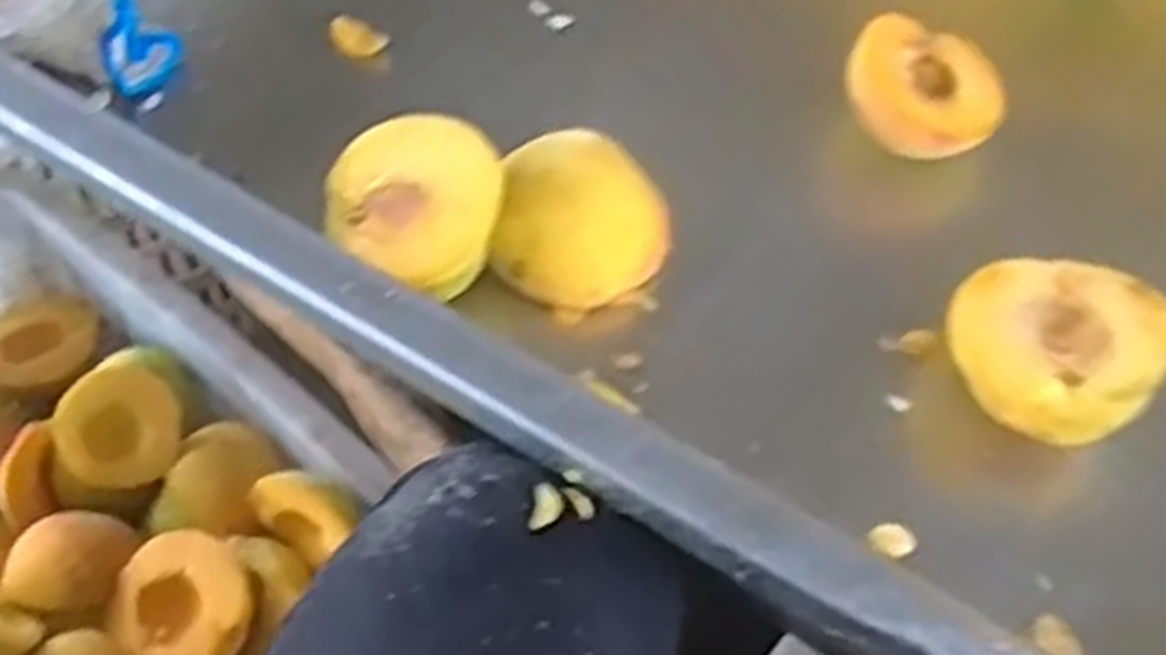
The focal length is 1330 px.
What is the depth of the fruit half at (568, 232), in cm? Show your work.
Endpoints: (580, 128), (580, 313)
Actual span ~ 6.5 cm
Span in pixels = 313 - 128 = 185 px
Distance from the camera = focal length * actual span / span in pixels = 1330 * 6.5 / 185 = 46.7 cm
